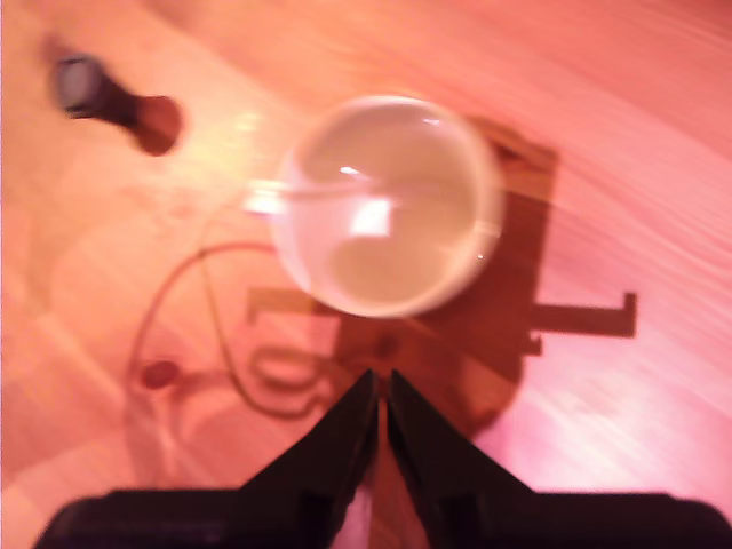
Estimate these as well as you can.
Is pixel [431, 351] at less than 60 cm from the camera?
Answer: Yep
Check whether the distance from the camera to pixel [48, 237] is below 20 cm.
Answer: Nope
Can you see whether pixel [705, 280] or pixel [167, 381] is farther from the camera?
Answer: Pixel [167, 381], I'd say.
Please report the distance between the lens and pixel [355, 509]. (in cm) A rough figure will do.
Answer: That's 9 cm.
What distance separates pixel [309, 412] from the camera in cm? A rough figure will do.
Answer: About 28 cm.
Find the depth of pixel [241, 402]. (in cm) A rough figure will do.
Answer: Maybe 29 cm.
